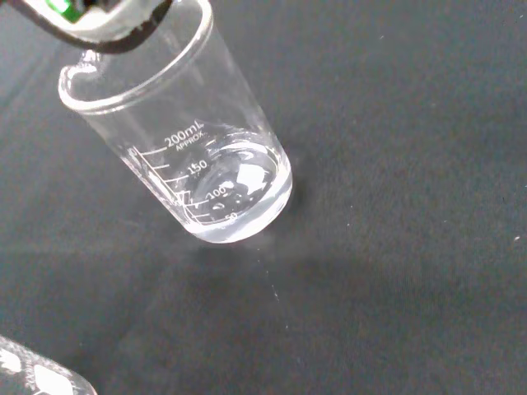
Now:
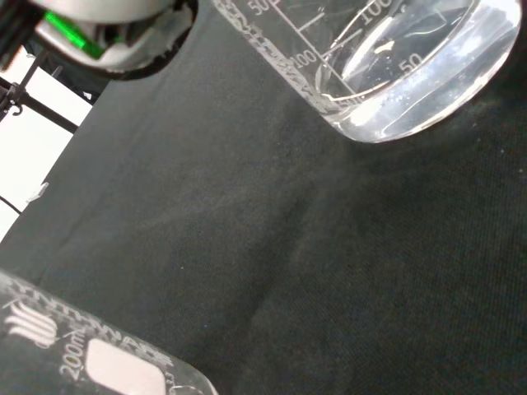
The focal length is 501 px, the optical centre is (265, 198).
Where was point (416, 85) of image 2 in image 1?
[231, 223]
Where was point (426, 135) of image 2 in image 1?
[233, 246]
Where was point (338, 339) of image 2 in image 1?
[173, 364]
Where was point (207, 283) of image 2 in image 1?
[81, 313]
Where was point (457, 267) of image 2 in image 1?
[237, 332]
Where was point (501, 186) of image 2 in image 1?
[263, 292]
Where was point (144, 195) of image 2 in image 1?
[9, 216]
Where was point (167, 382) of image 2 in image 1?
[72, 387]
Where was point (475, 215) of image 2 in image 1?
[250, 305]
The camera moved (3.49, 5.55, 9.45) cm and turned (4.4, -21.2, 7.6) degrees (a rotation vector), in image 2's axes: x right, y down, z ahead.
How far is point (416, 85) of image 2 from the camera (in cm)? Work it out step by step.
Match in image 1: (231, 223)
Lens distortion: small
Without the rotation = (231, 223) rotated by (-4.4, 21.2, -7.6) degrees = (428, 256)
Parallax in y = 256 - 85 = 171 px
Pixels from centre = 256 - 198 = 58 px
Depth = (focal length × move down - pixels from centre × move ahead) / parallax = (501 × 5.55 - 58 × 9.45) / 171 = (2780.55 - 548.1) / 171 = 2232.45 / 171 = 13.1 cm
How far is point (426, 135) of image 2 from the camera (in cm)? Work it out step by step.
Match in image 1: (233, 246)
Lens distortion: small
Without the rotation = (233, 246) rotated by (-4.4, 21.2, -7.6) degrees = (434, 280)
Parallax in y = 280 - 135 = 145 px
Pixels from centre = 280 - 198 = 82 px
Depth = (focal length × move down - pixels from centre × move ahead) / parallax = (501 × 5.55 - 82 × 9.45) / 145 = (2780.55 - 774.9) / 145 = 2005.65 / 145 = 13.8 cm
